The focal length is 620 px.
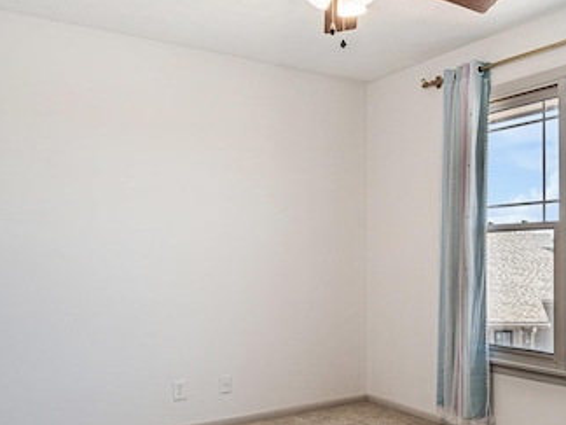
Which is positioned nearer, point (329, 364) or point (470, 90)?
point (470, 90)

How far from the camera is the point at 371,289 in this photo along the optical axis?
5.04 m

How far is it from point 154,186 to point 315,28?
4.81ft

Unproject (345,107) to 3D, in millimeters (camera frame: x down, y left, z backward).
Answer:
(-850, -522, -5138)

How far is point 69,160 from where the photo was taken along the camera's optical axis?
4.07 metres

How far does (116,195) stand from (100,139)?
36cm

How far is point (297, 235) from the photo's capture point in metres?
4.84

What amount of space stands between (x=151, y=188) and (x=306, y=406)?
1990 mm

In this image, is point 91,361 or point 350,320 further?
point 350,320

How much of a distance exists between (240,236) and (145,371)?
44.6 inches

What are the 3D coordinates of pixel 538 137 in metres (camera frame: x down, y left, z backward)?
(-0.48, -1.61, -3.74)

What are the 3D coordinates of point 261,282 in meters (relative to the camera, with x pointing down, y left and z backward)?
(0.53, 0.15, -4.66)

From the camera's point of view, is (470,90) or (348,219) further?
(348,219)

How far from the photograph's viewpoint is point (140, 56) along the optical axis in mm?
4342

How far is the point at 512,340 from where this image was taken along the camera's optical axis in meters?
3.81

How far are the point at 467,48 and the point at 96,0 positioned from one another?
7.54 ft

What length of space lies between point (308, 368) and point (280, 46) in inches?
93.7

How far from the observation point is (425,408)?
14.3ft

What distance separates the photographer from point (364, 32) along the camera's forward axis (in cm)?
402

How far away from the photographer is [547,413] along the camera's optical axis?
11.1ft

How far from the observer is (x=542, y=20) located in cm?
364
